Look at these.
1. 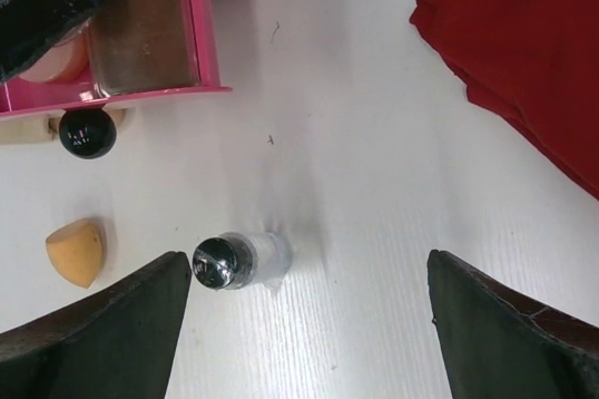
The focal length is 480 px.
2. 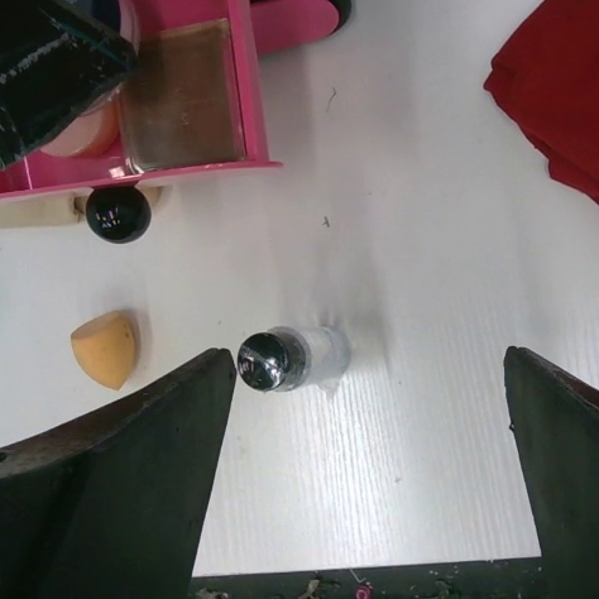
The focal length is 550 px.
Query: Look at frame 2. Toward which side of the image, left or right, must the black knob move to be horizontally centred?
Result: Right
